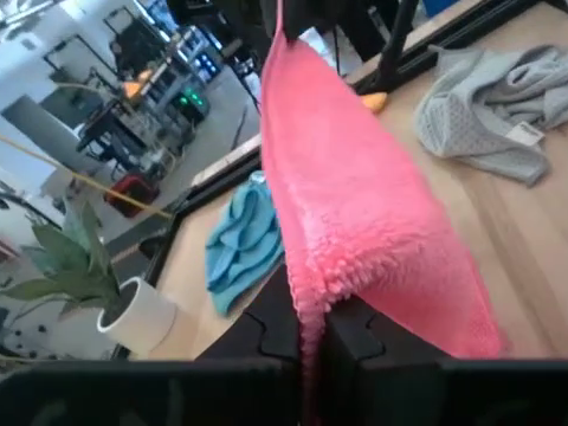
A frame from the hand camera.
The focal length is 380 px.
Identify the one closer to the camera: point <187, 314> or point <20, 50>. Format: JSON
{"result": "point <187, 314>"}

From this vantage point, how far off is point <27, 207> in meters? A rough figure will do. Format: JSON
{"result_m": 4.3}

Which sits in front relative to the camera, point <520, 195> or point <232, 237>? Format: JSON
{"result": "point <520, 195>"}

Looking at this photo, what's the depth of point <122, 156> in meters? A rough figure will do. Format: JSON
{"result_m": 4.4}

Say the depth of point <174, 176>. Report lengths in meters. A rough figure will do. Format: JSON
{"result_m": 4.4}

